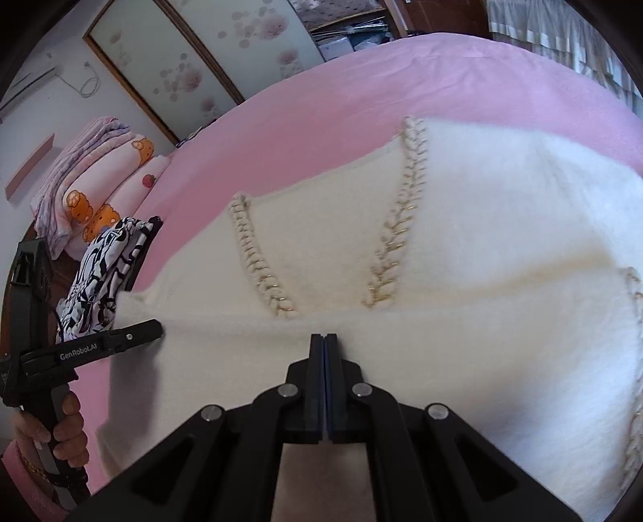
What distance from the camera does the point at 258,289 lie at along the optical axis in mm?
166

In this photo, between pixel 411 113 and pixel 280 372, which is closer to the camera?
pixel 280 372

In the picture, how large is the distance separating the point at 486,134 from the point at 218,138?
0.786m

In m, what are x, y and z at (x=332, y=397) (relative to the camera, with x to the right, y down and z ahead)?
(0.003, 0.041, 0.078)

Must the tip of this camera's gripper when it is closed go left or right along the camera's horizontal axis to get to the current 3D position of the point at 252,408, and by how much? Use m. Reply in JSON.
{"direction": "left", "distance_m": 0.024}

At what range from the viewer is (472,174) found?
13.3cm

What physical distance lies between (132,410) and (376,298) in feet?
0.722

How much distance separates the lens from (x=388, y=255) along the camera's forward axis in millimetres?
133

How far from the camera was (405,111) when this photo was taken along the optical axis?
23.7 centimetres

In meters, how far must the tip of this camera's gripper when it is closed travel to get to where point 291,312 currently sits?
0.029

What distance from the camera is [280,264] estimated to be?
0.170 meters

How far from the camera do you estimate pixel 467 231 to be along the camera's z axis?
118 mm

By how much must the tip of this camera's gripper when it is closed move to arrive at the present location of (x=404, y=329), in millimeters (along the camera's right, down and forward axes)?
(36, -12, -20)

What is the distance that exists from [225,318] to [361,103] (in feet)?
1.166

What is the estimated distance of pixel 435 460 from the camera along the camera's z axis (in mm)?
50

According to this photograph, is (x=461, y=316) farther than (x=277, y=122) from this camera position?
No

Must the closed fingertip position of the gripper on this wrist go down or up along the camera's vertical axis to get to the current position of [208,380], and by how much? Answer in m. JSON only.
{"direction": "down", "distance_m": 0.031}

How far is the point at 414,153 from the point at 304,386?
0.577ft

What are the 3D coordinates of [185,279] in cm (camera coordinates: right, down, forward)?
(-14.2, 0.2, 22.2)

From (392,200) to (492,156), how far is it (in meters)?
0.088

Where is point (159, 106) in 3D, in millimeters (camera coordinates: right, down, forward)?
(-1396, -1446, 1350)

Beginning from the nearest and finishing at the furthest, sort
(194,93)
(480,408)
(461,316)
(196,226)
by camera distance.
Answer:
(480,408)
(461,316)
(196,226)
(194,93)

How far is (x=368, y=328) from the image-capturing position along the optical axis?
118mm

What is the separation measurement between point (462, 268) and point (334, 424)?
0.094 meters

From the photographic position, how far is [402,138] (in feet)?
0.589

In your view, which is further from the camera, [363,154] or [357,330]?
[363,154]

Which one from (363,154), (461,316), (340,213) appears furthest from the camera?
(363,154)
